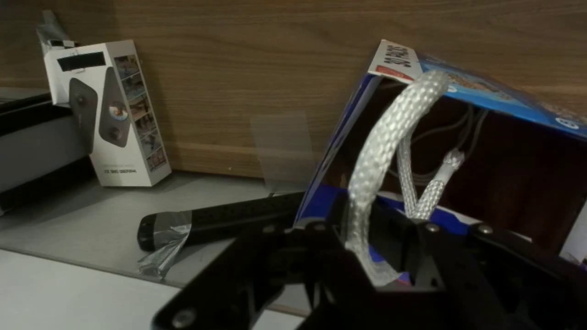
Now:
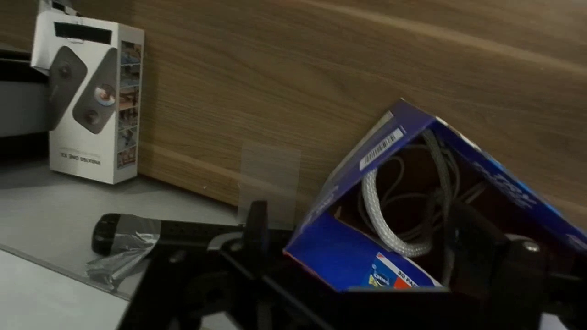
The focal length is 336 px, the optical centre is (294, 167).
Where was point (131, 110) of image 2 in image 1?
[146, 117]
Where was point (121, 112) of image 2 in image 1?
[137, 121]
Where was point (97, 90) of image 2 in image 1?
[110, 108]
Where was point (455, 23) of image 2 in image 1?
out of view
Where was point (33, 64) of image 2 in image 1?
[54, 102]
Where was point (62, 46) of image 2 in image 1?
[71, 79]
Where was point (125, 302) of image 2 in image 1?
[175, 288]
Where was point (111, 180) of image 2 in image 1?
[149, 183]
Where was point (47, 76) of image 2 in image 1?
[70, 108]
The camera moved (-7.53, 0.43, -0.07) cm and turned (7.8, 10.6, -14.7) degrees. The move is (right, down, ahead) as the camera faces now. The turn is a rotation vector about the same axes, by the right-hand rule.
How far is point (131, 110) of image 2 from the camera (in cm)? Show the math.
Match in image 1: (146, 117)
Lens distortion: small
With the camera's turn undone = (146, 117) rotated by (-7.8, -10.6, 14.7) degrees = (83, 113)
Shift in x = 83 - 131 = -48 px
Pixels from centre = 83 - 294 = -211 px
Depth = (focal length · move right - pixels from centre · move ahead) / shift = (336 · (-7.53) - (-211) · (-0.07)) / (-48) = (-2530.08 - 14.77) / (-48) = -2544.85 / (-48) = 53.0 cm
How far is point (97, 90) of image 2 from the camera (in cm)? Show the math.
Match in image 1: (110, 108)
Lens distortion: small
With the camera's turn undone = (110, 108) rotated by (-7.8, -10.6, 14.7) degrees = (44, 92)
Shift in x = 44 - 97 = -53 px
Pixels from centre = 44 - 294 = -250 px
Depth = (focal length · move right - pixels from centre · move ahead) / shift = (336 · (-7.53) - (-250) · (-0.07)) / (-53) = (-2530.08 - 17.5) / (-53) = -2547.58 / (-53) = 48.1 cm
